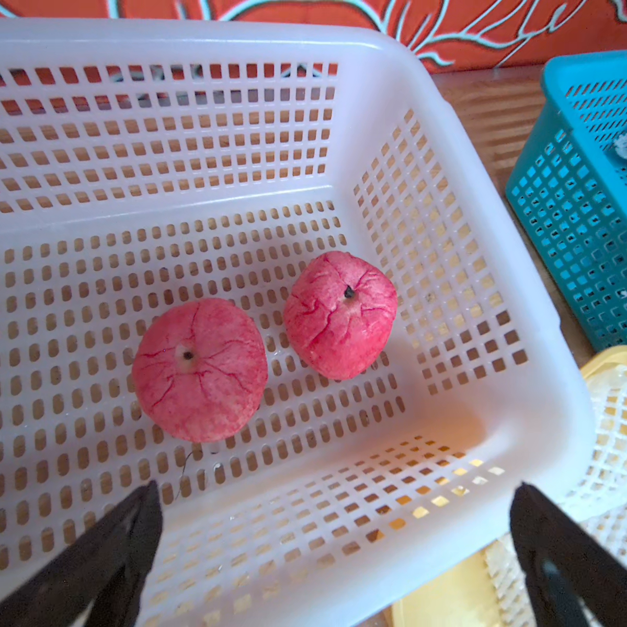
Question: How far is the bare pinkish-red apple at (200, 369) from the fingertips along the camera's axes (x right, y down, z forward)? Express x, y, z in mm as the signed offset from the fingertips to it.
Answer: -64, -21, 70

